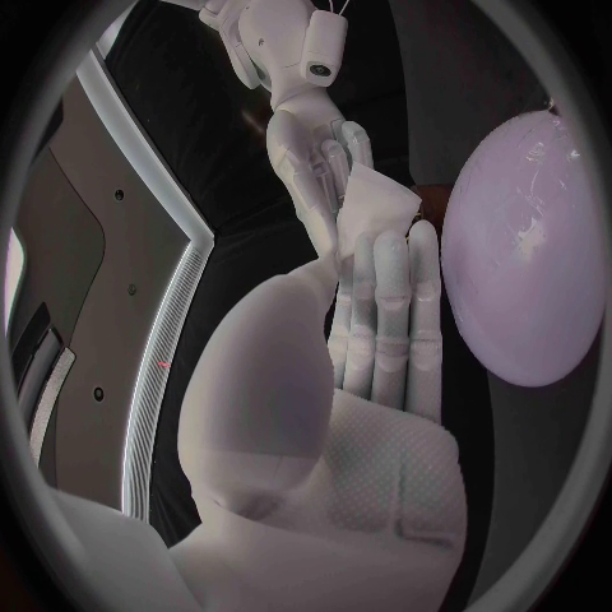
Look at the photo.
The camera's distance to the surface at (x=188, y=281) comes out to 1.310 m.
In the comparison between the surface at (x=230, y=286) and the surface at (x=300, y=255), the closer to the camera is the surface at (x=300, y=255).
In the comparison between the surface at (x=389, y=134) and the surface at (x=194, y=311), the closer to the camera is the surface at (x=389, y=134).
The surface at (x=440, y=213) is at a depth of 0.243 m.
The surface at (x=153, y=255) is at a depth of 1.012 m.
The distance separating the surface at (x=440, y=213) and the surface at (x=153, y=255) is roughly 1.642 m.
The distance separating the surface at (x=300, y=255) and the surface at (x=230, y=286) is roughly 0.564 m.
